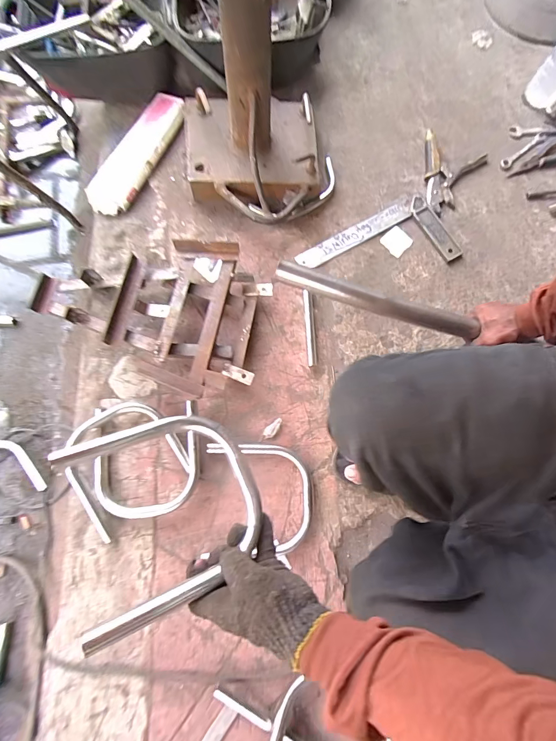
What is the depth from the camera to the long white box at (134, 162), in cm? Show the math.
Opposite edges: (173, 96), (98, 214)
Real size across the view ≈ 33.1 cm
Apparent size = √((173 − 98)² + (214 − 96)²) = 140 px
Focal length ≈ 360 px
Depth = focal length × real size / apparent size = 360 × 33.1 / 140 = 85.1 cm
